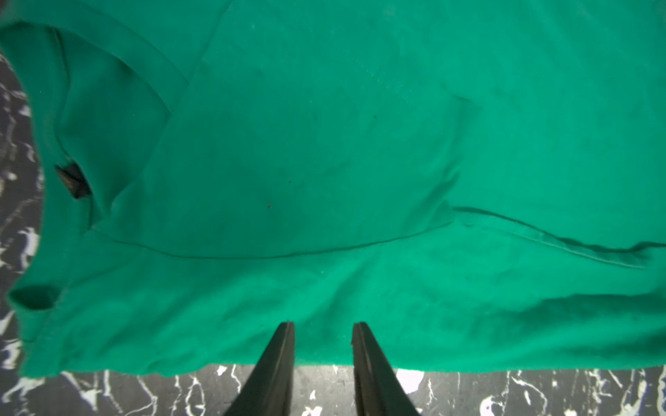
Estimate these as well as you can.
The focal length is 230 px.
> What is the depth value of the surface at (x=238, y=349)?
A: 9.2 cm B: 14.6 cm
B
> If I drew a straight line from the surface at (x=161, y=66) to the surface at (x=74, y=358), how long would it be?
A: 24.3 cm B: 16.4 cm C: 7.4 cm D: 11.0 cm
B
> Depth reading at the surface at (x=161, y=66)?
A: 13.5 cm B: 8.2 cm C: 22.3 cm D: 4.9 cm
A
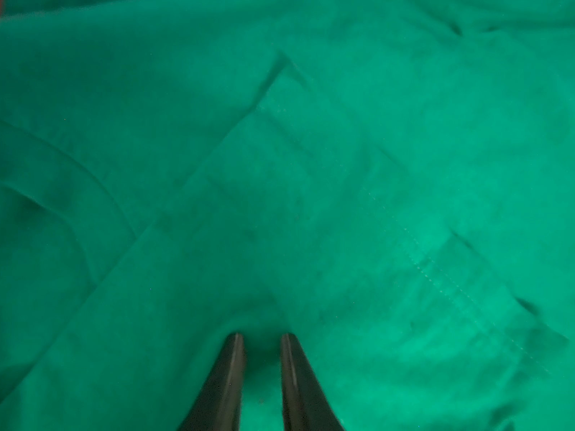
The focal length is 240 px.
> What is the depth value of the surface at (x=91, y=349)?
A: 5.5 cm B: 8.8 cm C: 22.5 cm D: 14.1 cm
B
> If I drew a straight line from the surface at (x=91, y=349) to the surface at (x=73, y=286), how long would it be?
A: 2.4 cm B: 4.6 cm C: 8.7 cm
A
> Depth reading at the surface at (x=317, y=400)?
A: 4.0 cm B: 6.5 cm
B
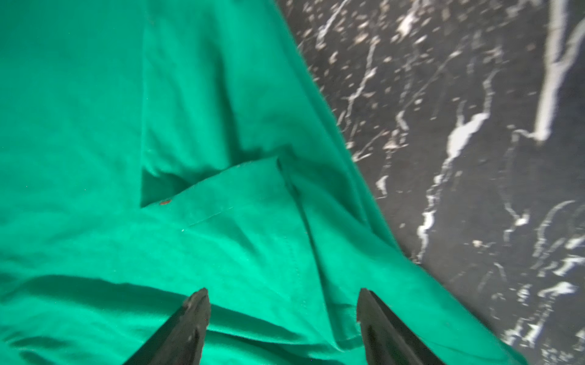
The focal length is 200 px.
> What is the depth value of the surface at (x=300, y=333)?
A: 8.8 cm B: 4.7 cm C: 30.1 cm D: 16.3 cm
D
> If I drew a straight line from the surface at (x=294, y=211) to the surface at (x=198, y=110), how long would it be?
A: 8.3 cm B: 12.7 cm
A
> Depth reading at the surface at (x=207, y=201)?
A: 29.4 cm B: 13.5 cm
B
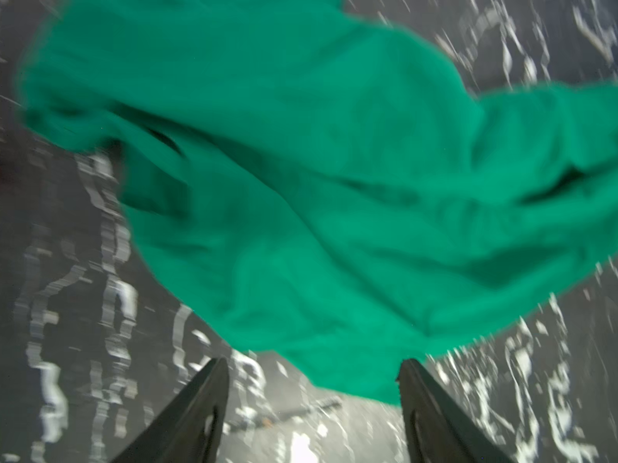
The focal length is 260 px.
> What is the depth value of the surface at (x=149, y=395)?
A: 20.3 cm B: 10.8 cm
A
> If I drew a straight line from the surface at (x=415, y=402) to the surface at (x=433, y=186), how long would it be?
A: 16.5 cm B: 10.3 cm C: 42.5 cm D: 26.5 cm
A
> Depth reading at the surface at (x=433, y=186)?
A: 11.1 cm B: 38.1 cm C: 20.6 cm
C
